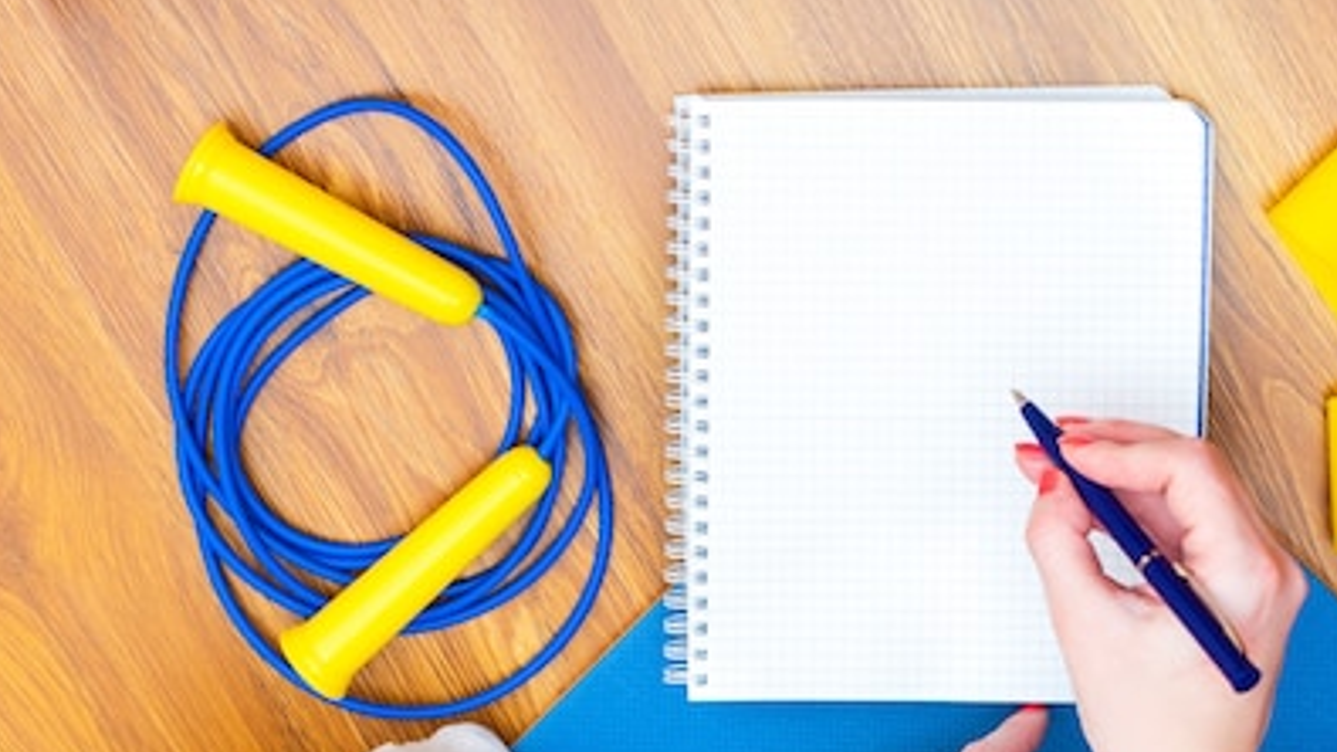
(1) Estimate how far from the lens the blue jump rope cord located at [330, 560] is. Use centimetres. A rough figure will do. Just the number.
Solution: 92
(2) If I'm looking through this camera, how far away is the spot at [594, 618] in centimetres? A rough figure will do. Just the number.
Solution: 94
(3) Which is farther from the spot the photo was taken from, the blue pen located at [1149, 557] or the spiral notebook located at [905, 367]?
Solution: spiral notebook
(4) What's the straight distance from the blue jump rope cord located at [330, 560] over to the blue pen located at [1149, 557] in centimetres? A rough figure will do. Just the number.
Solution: 31
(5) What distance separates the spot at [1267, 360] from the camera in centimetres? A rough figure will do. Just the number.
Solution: 92
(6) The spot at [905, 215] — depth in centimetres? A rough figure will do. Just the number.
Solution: 91
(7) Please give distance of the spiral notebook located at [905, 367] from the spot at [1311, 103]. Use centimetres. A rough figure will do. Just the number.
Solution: 17
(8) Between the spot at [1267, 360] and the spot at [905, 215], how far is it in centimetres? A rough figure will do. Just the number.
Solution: 14
